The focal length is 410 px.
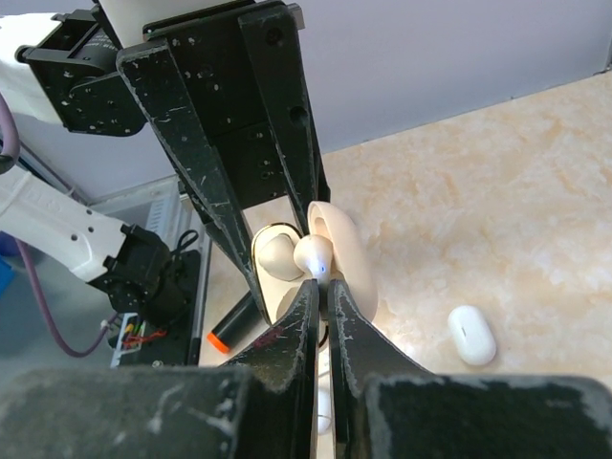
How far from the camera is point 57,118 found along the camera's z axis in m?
0.295

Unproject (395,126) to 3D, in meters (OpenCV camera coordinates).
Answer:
(0.166, -0.190, 0.757)

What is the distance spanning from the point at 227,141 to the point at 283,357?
0.147 m

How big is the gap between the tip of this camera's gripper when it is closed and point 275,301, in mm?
22

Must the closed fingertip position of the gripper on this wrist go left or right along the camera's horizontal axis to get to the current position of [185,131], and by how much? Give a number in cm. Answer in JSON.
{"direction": "left", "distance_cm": 5.8}

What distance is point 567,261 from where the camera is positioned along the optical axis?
0.454 meters

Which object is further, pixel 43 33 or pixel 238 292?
pixel 238 292

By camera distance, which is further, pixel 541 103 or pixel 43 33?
pixel 541 103

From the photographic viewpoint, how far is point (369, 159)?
2.201 ft

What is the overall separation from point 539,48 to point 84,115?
68.8 cm

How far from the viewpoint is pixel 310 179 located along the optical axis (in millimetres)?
182

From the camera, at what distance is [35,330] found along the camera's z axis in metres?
0.672

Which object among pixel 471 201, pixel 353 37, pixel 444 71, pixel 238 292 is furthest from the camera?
pixel 444 71

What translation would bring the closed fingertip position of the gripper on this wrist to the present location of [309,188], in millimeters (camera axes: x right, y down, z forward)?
(-6, -39, 33)

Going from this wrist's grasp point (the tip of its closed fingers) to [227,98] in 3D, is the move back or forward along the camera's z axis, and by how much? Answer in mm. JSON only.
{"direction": "forward", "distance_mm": 44}

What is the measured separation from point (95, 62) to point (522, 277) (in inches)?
18.03

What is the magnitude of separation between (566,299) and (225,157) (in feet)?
1.335

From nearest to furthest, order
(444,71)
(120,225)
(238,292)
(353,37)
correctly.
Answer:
(120,225)
(238,292)
(353,37)
(444,71)

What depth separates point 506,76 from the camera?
0.692 m

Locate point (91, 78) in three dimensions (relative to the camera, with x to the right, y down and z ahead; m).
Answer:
(-0.133, -0.094, 0.267)

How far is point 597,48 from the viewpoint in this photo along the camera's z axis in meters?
0.655

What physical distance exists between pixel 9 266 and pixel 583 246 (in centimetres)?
90.8

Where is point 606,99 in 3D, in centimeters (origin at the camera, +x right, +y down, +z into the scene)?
(45.2, -19.5, 58.4)

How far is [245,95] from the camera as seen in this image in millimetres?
194

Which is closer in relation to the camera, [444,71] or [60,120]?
[60,120]

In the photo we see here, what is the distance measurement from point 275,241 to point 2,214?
383 mm

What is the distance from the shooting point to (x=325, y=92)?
70.2 centimetres
